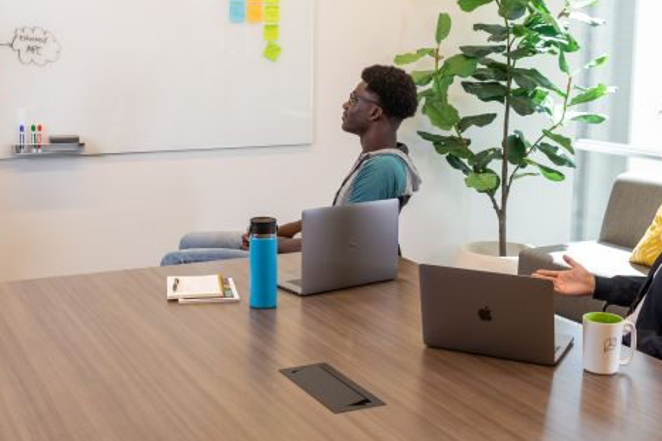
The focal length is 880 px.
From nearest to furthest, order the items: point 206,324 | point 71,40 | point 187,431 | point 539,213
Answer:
point 187,431 < point 206,324 < point 71,40 < point 539,213

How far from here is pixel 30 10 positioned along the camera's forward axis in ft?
12.0

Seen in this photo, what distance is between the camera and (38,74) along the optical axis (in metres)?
3.72

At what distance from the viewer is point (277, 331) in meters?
2.00

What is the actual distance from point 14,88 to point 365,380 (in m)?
2.57

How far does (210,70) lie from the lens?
411cm

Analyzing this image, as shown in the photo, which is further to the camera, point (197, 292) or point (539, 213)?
point (539, 213)

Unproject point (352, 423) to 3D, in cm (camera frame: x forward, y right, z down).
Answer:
(152, 4, 34)

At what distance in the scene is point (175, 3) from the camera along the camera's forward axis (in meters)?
3.96

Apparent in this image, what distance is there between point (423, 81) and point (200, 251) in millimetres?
1622

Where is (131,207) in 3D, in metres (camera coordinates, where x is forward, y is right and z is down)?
(4.04, -0.93, -0.06)

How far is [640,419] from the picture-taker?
1580 millimetres

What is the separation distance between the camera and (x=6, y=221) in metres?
3.78

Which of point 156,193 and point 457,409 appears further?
point 156,193

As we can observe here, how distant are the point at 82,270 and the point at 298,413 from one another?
2.64m

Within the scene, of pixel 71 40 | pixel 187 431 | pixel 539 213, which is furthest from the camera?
pixel 539 213

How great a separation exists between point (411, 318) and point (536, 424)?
1.99 ft

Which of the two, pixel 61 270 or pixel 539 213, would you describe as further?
pixel 539 213

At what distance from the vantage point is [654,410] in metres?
1.62

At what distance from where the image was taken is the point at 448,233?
4.96 m

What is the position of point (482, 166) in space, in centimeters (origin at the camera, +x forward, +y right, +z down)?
(456, 78, -28)

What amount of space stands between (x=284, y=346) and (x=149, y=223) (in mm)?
2338

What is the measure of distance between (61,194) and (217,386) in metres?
2.46
